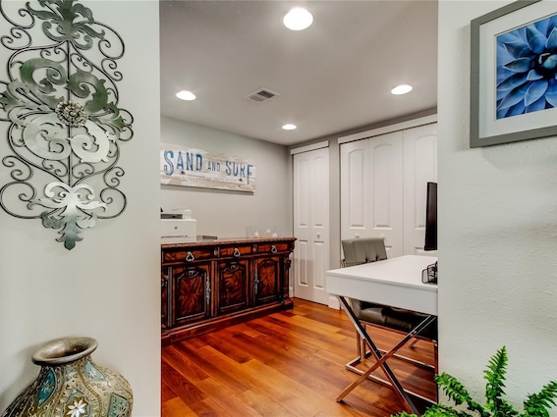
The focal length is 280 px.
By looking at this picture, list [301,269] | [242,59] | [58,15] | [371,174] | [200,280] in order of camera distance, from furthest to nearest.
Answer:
[301,269]
[371,174]
[200,280]
[242,59]
[58,15]

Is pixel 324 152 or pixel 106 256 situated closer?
pixel 106 256

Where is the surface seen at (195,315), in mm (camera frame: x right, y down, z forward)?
(-837, 1086, 2858)

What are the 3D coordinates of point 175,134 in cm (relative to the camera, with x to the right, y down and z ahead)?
(-118, -84, 322)

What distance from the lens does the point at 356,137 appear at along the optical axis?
3.62 m

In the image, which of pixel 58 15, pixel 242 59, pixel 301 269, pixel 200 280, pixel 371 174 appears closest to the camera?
pixel 58 15

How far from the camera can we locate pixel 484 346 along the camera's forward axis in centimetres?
111

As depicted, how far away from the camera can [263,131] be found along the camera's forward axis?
147 inches

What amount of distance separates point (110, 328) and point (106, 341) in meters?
0.05

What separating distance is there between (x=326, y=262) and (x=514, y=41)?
3.18 meters

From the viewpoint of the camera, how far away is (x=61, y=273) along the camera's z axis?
104 centimetres

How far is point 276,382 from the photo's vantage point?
1995mm

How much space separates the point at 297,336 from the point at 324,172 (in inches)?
86.2

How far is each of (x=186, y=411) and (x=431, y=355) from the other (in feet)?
6.48

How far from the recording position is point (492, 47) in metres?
1.08

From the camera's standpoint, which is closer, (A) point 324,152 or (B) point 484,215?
(B) point 484,215

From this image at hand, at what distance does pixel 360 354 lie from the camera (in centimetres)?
227

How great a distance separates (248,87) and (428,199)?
1.71 metres

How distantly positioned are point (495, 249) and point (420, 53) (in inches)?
58.6

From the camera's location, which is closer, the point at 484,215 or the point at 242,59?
the point at 484,215

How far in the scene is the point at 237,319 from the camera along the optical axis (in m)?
3.14

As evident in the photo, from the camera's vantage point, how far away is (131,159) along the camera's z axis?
1219mm

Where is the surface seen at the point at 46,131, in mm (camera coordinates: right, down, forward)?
(-835, -276, 1010)
